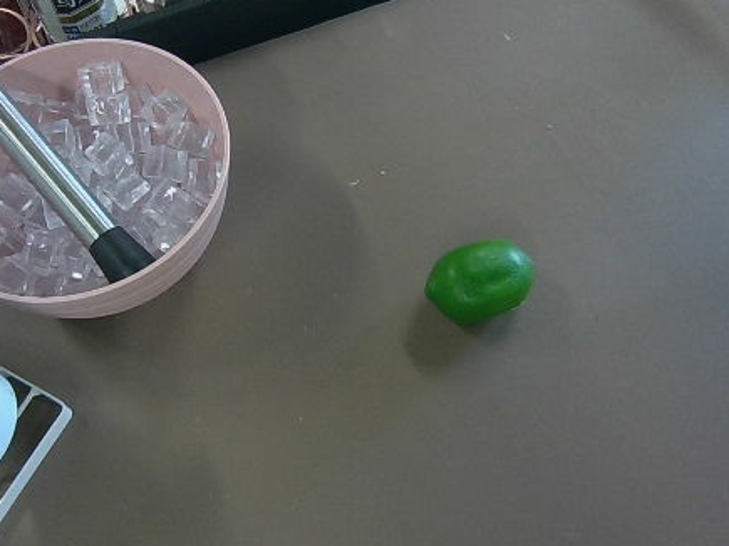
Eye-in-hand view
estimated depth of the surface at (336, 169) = 22.7in
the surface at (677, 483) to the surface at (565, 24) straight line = 14.4in
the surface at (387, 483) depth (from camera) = 18.6in
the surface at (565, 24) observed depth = 25.3in
